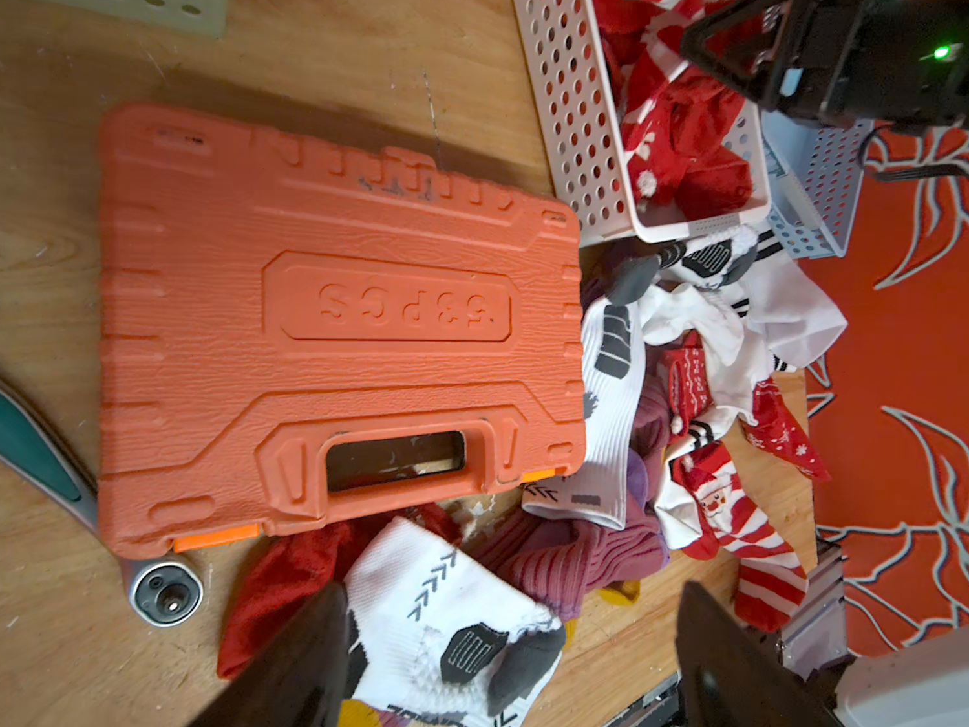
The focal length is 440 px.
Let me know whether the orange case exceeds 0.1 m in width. yes
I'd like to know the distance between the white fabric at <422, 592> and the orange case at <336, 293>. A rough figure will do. 0.17 m
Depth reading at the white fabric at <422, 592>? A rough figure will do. 0.26 m
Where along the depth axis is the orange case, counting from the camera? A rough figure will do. 0.22 m
